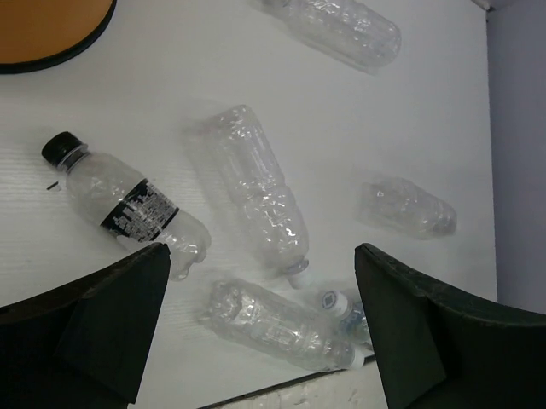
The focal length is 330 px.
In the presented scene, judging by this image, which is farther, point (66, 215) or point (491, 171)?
point (491, 171)

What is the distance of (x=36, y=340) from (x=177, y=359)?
29.9 cm

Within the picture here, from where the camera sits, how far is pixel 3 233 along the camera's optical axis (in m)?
0.262

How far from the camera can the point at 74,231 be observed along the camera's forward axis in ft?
0.949

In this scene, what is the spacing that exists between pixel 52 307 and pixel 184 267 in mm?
215

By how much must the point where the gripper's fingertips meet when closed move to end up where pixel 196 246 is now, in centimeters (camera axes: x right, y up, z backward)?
(-6.3, -1.6, -14.2)

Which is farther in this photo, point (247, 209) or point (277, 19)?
point (277, 19)

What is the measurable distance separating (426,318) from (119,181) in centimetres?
25.3

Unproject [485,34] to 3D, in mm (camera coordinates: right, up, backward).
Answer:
(481, 402, -758)

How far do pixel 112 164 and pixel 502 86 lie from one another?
0.881 meters

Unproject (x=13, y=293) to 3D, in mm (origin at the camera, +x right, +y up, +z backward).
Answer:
(-210, -67, -264)

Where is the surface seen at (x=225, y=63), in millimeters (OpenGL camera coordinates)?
(-57, 167, -380)

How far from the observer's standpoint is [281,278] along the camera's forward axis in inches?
16.07

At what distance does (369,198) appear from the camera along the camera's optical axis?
50.7 centimetres

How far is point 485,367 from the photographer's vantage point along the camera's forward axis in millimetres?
58

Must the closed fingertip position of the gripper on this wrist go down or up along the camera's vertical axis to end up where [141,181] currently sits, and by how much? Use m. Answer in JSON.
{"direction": "up", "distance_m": 0.039}

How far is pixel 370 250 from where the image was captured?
12.6 cm

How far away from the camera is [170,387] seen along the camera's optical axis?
1.077ft

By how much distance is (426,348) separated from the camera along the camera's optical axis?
7.8 cm

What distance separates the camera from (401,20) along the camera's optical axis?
0.577m

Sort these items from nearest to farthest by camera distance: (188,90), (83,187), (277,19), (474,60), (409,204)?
(83,187)
(188,90)
(277,19)
(409,204)
(474,60)

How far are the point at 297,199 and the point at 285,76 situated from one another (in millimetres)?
160

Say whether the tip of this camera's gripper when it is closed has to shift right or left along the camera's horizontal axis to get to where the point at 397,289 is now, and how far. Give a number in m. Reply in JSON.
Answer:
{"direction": "right", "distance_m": 0.041}

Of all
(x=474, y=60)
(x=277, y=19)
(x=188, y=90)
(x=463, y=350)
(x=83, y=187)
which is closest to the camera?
(x=463, y=350)

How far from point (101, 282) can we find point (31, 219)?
9.22 inches

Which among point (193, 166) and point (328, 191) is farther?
point (328, 191)

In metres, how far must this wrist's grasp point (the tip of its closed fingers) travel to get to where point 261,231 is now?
0.242
